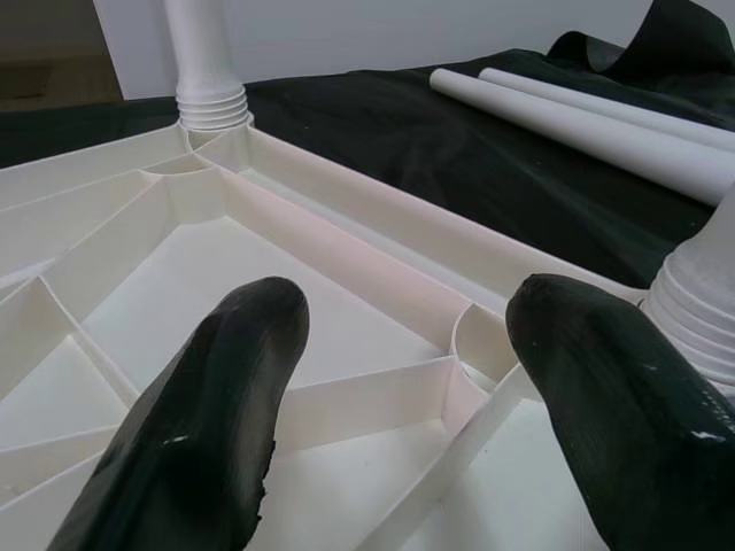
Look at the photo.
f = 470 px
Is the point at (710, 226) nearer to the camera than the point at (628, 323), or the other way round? The point at (628, 323)
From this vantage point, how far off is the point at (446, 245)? 24.4 centimeters
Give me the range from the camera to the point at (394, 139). 41.1 centimeters
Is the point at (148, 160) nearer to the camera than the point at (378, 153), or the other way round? The point at (148, 160)
